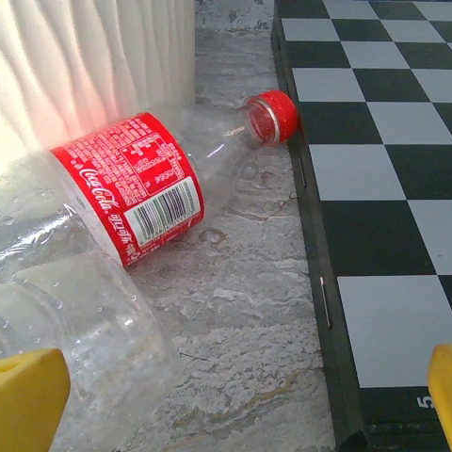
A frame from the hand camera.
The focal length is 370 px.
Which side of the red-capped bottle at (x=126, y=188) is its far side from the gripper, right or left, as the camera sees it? Left.
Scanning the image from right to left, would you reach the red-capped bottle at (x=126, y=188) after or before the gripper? After.
